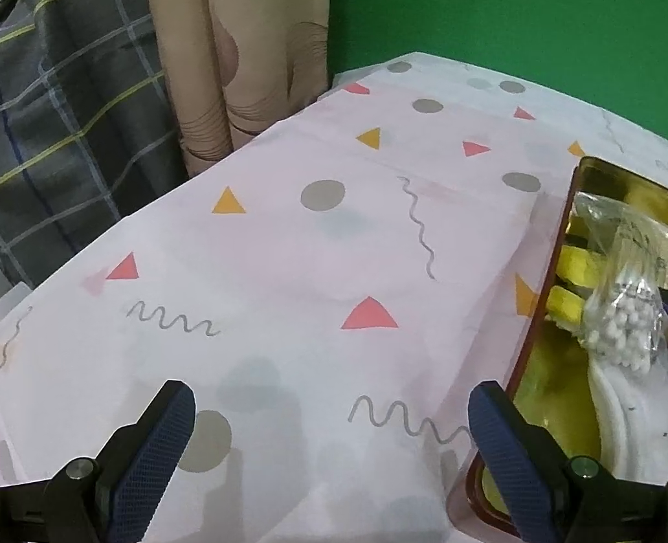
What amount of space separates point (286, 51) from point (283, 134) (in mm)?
163

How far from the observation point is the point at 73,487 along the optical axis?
6.0cm

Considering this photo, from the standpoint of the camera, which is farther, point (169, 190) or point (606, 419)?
point (169, 190)

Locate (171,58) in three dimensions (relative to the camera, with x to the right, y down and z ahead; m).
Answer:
(-0.179, -0.237, 0.372)

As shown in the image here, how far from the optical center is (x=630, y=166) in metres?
0.292

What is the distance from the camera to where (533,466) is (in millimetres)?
70

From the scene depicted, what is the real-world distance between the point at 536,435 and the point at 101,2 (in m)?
0.724

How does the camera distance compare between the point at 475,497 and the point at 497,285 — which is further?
the point at 497,285

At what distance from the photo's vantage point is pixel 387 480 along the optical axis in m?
0.155

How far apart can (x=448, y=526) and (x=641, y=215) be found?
0.682 ft

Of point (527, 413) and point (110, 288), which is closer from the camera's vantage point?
point (527, 413)

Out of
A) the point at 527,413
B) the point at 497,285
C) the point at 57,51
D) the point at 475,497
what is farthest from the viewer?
the point at 57,51

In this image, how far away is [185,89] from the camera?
15.59 inches

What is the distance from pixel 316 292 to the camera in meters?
0.226

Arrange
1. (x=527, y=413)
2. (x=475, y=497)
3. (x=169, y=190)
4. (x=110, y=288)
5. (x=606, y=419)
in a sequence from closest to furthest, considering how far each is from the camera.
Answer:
(x=475, y=497) → (x=606, y=419) → (x=527, y=413) → (x=110, y=288) → (x=169, y=190)

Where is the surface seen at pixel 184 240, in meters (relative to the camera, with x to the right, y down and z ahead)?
(-0.104, -0.022, 0.265)

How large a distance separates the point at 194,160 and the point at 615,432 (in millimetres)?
500

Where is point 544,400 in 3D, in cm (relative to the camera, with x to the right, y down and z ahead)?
(10.4, 6.3, 17.0)

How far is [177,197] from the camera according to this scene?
0.296m

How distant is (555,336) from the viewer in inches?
7.55

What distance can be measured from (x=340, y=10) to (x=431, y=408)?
1.932ft

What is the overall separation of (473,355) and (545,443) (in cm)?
11.7

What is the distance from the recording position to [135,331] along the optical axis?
0.722 feet
